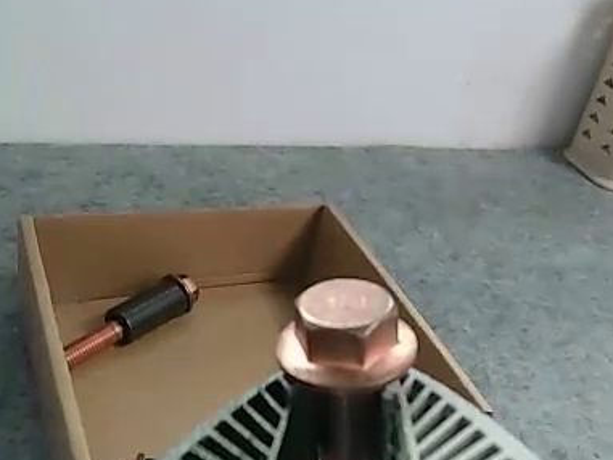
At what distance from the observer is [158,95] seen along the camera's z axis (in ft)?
1.578

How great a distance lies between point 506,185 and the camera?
577 millimetres

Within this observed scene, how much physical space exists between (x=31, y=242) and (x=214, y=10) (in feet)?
0.723

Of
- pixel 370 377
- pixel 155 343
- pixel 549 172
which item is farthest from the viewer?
pixel 549 172

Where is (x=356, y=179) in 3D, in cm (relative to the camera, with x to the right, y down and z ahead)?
(3.6, -3.6, 52.3)

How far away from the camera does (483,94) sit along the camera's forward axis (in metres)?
0.592

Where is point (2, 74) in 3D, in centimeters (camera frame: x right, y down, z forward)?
(-17.2, -8.8, 43.7)

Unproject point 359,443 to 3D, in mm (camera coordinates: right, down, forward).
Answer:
(8, 33, 111)

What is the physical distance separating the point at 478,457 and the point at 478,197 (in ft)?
1.548

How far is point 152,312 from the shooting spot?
336mm

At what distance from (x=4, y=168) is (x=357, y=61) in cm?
24.3

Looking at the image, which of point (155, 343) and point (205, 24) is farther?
point (205, 24)

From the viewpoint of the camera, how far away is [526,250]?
49.6 cm

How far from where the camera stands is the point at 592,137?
2.081ft

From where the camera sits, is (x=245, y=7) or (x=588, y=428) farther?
(x=245, y=7)

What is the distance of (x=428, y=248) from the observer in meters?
0.466

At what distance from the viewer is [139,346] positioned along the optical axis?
33.5cm

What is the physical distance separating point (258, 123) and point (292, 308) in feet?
0.602

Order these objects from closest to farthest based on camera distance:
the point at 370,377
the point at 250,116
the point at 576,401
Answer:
the point at 370,377
the point at 576,401
the point at 250,116

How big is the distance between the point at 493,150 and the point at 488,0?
0.136 m

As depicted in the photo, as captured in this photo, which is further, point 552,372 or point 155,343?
point 552,372

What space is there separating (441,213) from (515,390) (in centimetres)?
17.3

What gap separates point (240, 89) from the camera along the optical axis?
0.502 metres
